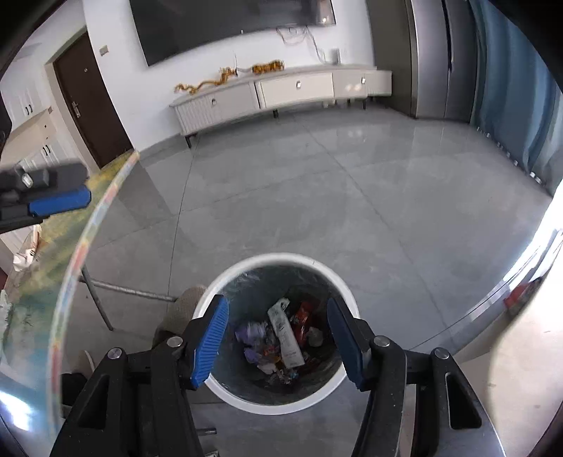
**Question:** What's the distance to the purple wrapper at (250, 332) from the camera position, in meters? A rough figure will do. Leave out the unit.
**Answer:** 0.43

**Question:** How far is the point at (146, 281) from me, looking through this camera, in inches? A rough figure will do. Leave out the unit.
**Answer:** 29

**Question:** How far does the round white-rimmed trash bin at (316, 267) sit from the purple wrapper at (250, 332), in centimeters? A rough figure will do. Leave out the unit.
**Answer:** 21

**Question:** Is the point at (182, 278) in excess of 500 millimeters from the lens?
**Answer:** yes

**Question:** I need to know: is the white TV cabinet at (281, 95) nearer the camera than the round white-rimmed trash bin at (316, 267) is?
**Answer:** no

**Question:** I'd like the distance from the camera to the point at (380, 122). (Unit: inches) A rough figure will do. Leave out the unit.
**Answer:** 51

